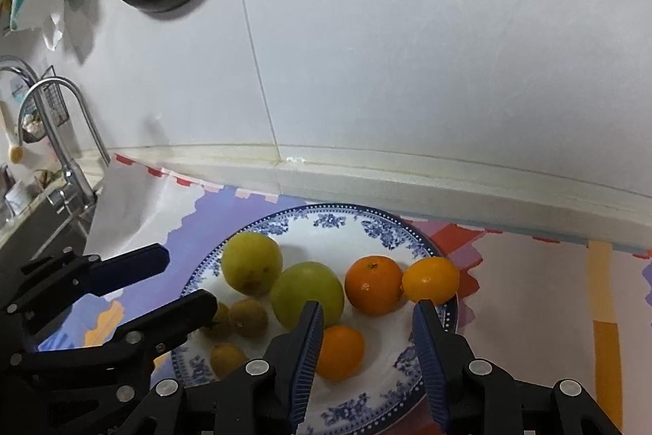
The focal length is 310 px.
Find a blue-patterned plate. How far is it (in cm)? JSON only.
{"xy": [347, 411], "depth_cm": 15.5}
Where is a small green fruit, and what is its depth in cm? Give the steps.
Location: (306, 281)
Edge pixels: (269, 297), (344, 292)
Size in pixels = sqrt((344 - 269)**2 + (297 - 292)**2) = 75 px
Real size ~ 4.8 cm
Distance = focal length * real size / size in pixels = 310 * 4.8 / 75 = 19.8 cm
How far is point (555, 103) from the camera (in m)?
0.184
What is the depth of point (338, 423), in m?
0.148
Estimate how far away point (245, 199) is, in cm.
33.1
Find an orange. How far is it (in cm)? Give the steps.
Location: (373, 288)
Edge pixels: (373, 256), (373, 315)
Size in pixels = 315 - 256 = 59 px
Real size ~ 4.0 cm
Distance = focal length * real size / size in pixels = 310 * 4.0 / 59 = 21.0 cm
